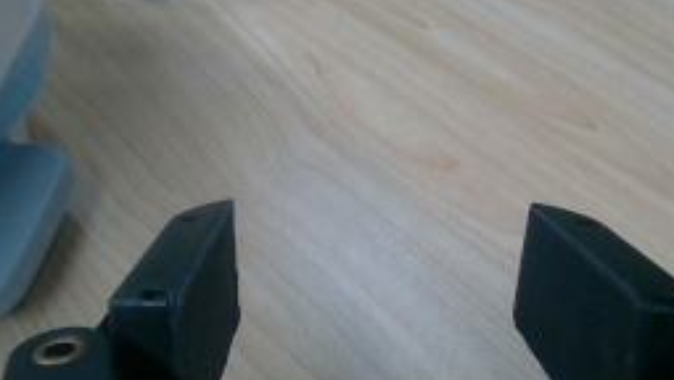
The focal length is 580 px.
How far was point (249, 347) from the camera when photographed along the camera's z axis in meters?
0.20

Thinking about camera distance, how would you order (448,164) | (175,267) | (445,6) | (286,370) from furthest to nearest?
(445,6), (448,164), (286,370), (175,267)

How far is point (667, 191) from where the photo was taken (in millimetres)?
232

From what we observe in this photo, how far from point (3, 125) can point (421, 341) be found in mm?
173

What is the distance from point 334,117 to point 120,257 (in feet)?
0.36

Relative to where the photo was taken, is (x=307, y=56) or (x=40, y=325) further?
(x=307, y=56)

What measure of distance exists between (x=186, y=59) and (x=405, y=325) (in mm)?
177

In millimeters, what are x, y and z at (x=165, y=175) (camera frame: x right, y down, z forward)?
(-73, -6, 243)

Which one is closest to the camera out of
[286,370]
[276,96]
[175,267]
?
[175,267]

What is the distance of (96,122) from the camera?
26.5 centimetres

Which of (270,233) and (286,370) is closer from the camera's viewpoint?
(286,370)

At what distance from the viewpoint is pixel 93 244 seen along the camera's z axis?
8.76 inches

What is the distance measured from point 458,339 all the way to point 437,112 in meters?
0.11

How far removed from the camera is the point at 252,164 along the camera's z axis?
24.6cm

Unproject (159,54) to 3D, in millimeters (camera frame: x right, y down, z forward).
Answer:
(-90, -69, 294)

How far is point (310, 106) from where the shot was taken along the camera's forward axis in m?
0.27

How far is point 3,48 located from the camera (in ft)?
0.60

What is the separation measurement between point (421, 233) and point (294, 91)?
0.320 ft

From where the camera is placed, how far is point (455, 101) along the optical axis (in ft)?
0.88

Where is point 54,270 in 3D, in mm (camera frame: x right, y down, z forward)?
(-108, 31, 215)

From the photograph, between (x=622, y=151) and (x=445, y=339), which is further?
(x=622, y=151)

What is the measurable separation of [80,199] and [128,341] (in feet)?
0.61

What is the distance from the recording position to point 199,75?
283 millimetres
